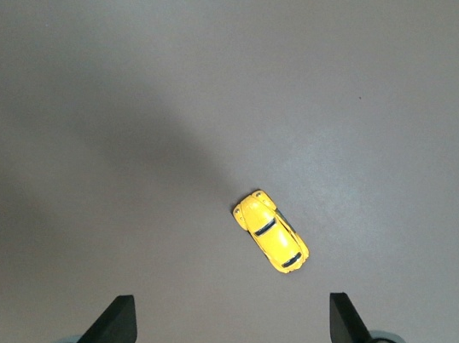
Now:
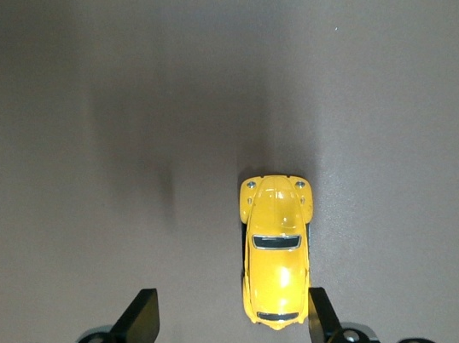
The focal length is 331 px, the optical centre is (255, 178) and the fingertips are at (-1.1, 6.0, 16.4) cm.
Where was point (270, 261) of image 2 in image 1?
[269, 238]
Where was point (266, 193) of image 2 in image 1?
[246, 209]
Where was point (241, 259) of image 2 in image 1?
[259, 248]
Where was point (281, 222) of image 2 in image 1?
[261, 217]
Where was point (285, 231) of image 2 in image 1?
[266, 220]
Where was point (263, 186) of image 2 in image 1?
[243, 207]
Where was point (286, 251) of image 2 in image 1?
[273, 228]
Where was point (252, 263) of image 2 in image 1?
[263, 244]
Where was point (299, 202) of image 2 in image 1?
[263, 202]
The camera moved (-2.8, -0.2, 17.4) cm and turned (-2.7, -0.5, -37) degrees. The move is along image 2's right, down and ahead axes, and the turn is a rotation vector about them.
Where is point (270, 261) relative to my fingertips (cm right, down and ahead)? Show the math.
In image 1: (269, 238)
Lens distortion: small
With the camera's turn undone = (269, 238) rotated by (2.7, 0.5, 37) degrees = (238, 220)
Disparity in y = 220 − 261 = -41 px
Pixels from centre = 220 − 178 = 42 px
Depth = (focal length × move down − pixels from centre × move ahead) ÷ disparity = (331 × (-0.2) − 42 × 17.4) ÷ (-41) = (-66.2 − 730.8) ÷ (-41) = -797 ÷ (-41) = 19.4 cm
Right of the camera = (x − centre x) × depth ÷ focal length = (270 − 255) × 19.4 ÷ 331 = 0.9 cm
Down from the camera = (y − centre y) × depth ÷ focal length = (261 − 178) × 19.4 ÷ 331 = 4.9 cm
From the fingertips = (right, down, depth) − fingertips = (0.9, 4.9, 19.4) − (-1.1, 6.0, 16.4) = (2.0, -1.1, 3.0) cm
Between the fingers? no
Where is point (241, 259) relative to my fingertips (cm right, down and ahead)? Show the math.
In image 1: (259, 248)
Lens distortion: small
With the camera's turn undone = (259, 248) rotated by (2.7, 0.5, 37) degrees = (224, 222)
Disparity in y = 222 − 259 = -37 px
Pixels from centre = 222 − 178 = 44 px
Depth = (focal length × move down − pixels from centre × move ahead) ÷ disparity = (331 × (-0.2) − 44 × 17.4) ÷ (-37) = (-66.2 − 765.6) ÷ (-37) = -831.8 ÷ (-37) = 22.5 cm
Right of the camera = (x − centre x) × depth ÷ focal length = (241 − 255) × 22.5 ÷ 331 = -1.0 cm
Down from the camera = (y − centre y) × depth ÷ focal length = (259 − 178) × 22.5 ÷ 331 = 5.5 cm
From the fingertips = (right, down, depth) − fingertips = (-1.0, 5.5, 22.5) − (-1.1, 6.0, 16.4) = (0.1, -0.5, 6.1) cm
Between the fingers? no
